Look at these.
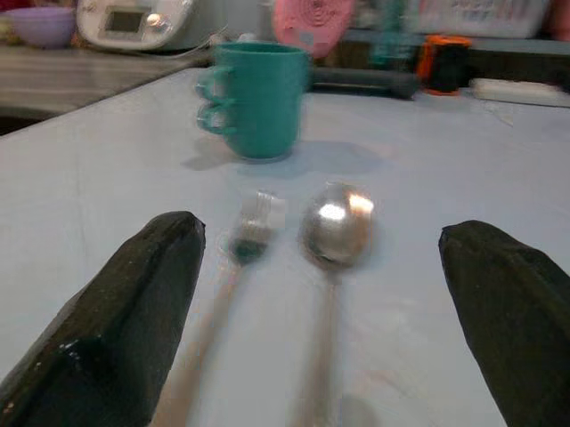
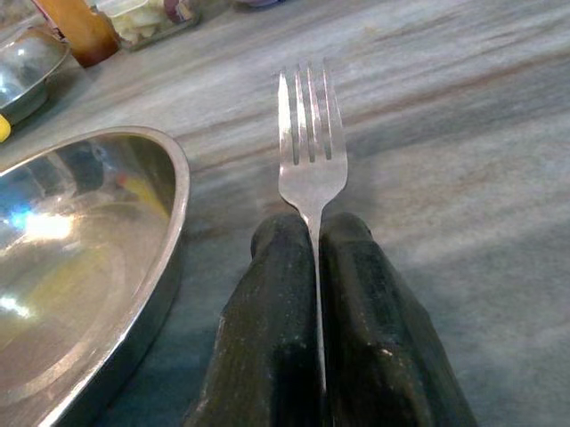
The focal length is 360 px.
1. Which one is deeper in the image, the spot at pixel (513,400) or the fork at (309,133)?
the fork at (309,133)
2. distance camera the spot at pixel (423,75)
16.7 centimeters
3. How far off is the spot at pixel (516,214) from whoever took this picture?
10.4 centimeters
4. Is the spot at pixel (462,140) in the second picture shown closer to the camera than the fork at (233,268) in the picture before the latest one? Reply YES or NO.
YES
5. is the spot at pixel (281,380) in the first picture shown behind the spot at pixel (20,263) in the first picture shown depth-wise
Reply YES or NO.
NO
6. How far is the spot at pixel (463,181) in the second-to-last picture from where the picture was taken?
31.0 centimeters
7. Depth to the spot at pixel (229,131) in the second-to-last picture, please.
30.3 centimeters
